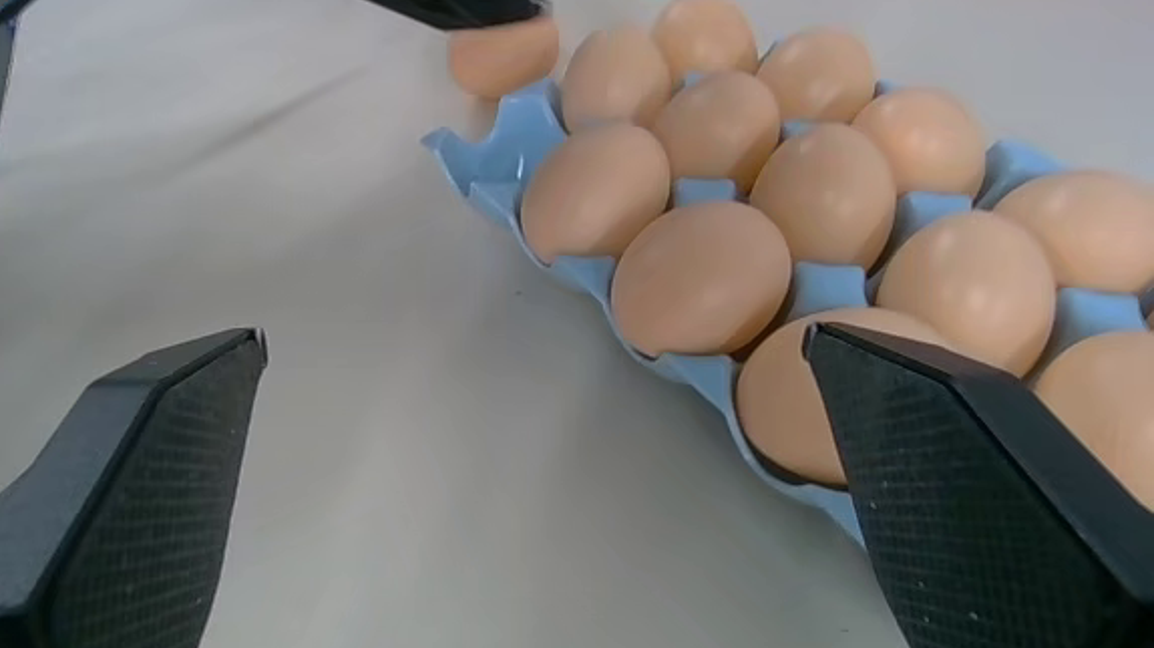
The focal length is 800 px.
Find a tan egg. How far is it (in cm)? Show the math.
Pixel: (825, 186)
Edges: (788, 142), (877, 256)
Apparent span = sqrt((877 - 788)^2 + (256 - 142)^2) = 145 px
Actual span: about 4.0 cm
Depth = focal length * actual span / apparent span = 800 * 4.0 / 145 = 22.1 cm
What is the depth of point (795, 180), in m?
0.216
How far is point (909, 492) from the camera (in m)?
0.079
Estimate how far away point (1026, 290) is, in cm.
18.3
